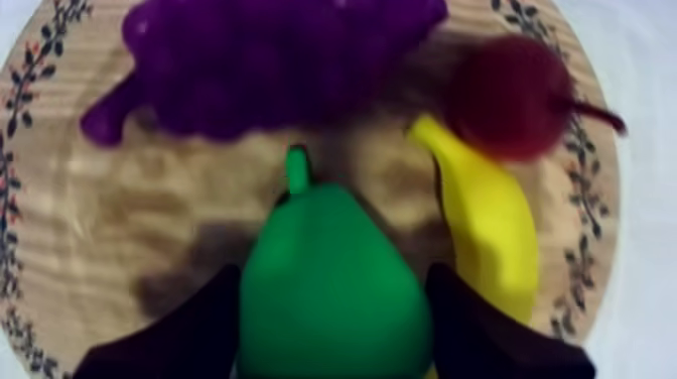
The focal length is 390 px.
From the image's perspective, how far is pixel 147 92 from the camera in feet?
0.325

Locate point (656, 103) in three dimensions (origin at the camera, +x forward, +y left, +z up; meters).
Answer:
(0.168, -0.174, 0.050)

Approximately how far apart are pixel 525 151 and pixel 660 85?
0.136 meters

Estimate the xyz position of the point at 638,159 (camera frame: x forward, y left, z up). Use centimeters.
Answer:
(16.8, -15.5, 1.7)

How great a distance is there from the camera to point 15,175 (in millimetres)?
123

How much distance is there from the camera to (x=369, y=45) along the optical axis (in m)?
0.109

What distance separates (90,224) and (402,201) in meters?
0.128

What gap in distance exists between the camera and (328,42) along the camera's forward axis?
0.343 ft

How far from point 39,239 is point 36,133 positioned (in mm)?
45

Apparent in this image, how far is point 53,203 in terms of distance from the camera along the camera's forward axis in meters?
0.129

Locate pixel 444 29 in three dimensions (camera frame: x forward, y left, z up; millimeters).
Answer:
(145, -38, 65)

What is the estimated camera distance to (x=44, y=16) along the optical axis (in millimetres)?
118

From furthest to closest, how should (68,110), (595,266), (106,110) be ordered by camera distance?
(595,266) > (68,110) > (106,110)

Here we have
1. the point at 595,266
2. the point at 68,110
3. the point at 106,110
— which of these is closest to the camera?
the point at 106,110

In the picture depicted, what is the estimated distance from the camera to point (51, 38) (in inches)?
4.75

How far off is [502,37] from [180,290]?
0.500ft

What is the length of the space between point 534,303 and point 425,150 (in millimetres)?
86

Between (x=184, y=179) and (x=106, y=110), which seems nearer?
(x=106, y=110)

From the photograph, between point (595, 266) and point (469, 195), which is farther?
point (595, 266)

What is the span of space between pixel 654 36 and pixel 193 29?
0.237 metres

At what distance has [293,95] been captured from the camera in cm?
11.0

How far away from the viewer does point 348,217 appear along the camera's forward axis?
112 mm

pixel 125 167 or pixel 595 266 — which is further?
pixel 595 266
